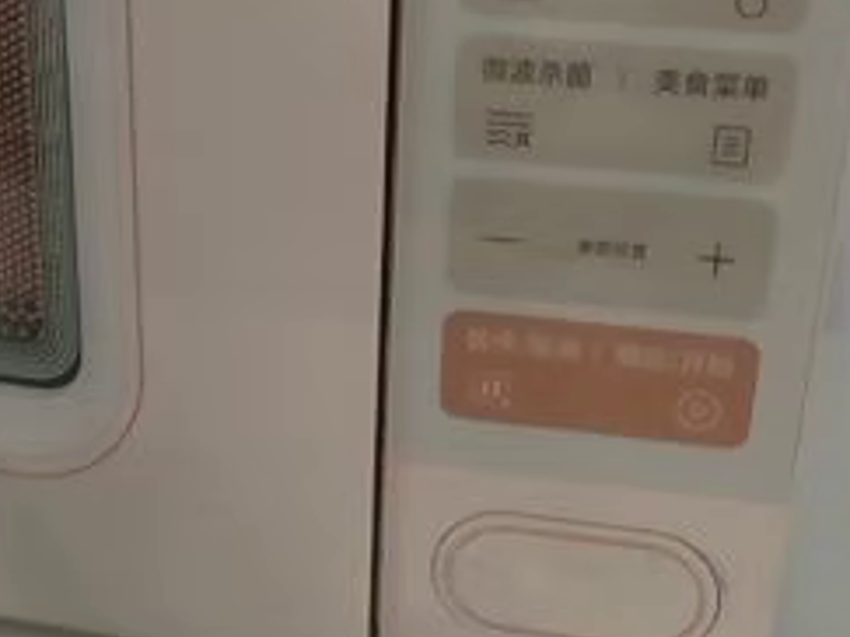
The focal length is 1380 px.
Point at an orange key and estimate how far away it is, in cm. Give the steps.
Position in the image: (599, 379)
Endpoints: (442, 360), (752, 396)
Size in the image = √((752 − 442)² + (396 − 360)²) = 312 px
True size ≈ 5.8 cm
Depth = focal length × true size / size in the image = 1380 × 5.8 / 312 = 25.7 cm
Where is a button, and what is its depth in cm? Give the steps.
Position in the image: (578, 582)
Endpoints: (433, 566), (718, 598)
Size in the image = √((718 − 433)² + (598 − 566)²) = 287 px
True size ≈ 5.7 cm
Depth = focal length × true size / size in the image = 1380 × 5.7 / 287 = 27.4 cm
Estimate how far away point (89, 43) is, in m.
0.262
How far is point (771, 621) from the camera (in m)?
0.273
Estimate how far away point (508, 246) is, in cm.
25.5
